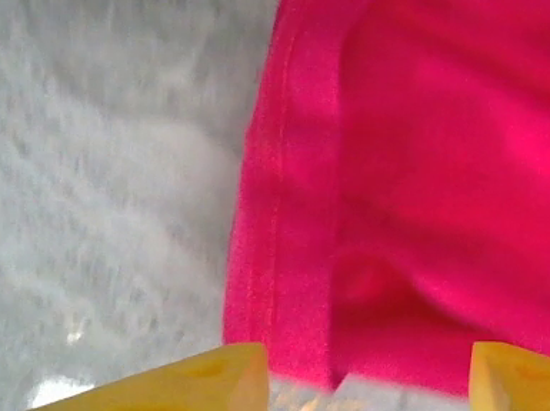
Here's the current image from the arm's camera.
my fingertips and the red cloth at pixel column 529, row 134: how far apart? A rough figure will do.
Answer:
11cm
